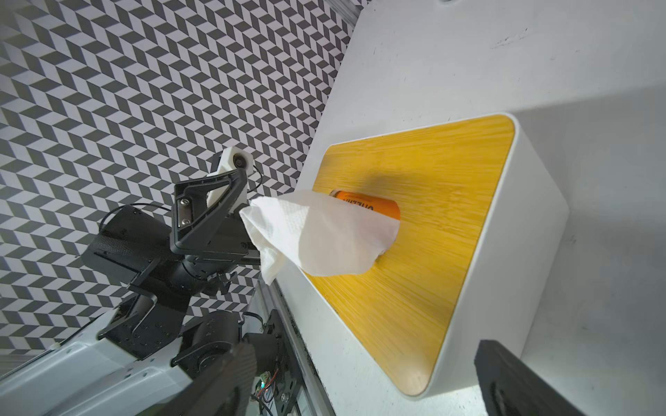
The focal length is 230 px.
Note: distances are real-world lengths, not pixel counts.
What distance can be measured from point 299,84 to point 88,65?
0.408 m

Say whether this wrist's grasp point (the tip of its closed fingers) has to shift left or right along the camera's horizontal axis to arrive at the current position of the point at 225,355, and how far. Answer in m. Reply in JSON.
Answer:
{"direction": "left", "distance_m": 0.043}

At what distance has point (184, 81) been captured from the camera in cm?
50.5

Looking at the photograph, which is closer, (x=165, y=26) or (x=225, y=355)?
(x=225, y=355)

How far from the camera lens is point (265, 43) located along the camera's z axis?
571 mm

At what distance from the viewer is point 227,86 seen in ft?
1.794

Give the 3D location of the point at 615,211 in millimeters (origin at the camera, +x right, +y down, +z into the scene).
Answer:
(151, -3, 131)

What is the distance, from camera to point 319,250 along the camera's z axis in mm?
112

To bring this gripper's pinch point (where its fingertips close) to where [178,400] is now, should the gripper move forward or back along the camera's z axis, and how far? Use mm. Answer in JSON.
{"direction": "back", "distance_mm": 34}

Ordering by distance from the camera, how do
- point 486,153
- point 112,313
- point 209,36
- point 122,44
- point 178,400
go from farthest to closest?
point 209,36 → point 122,44 → point 112,313 → point 486,153 → point 178,400

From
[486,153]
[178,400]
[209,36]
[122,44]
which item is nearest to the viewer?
[178,400]

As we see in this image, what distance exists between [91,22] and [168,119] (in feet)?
0.563

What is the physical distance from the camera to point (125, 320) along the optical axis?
0.892 ft

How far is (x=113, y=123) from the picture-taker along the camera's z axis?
464 millimetres

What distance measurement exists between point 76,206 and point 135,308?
350 mm

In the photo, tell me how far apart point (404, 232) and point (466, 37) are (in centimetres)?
25.7

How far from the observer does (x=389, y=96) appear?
0.351 meters

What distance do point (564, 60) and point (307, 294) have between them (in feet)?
1.274

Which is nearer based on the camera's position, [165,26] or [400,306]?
[400,306]

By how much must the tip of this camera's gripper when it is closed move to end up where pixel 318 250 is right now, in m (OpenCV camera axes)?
(-0.015, -0.035, 0.017)

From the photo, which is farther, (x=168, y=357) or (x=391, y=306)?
(x=168, y=357)

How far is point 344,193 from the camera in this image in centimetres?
19.7

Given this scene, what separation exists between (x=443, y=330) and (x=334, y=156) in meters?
0.178

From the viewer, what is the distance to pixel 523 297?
13.0 centimetres

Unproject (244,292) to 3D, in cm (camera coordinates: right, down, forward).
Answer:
(-28.6, 19.7, 64.2)

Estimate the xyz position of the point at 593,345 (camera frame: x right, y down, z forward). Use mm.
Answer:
(130, 64, 123)

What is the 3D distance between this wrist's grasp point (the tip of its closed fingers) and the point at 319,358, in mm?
257
